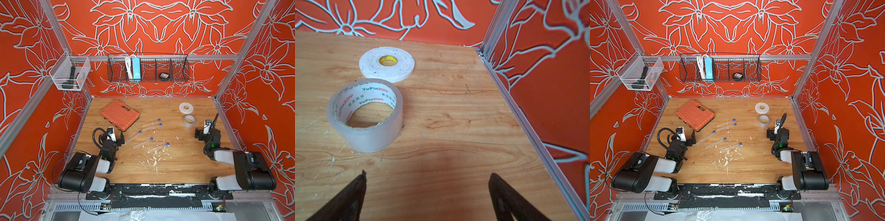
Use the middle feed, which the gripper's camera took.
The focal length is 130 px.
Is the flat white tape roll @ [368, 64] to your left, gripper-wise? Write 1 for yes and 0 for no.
1
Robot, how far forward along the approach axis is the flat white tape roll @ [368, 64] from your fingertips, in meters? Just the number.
0.236
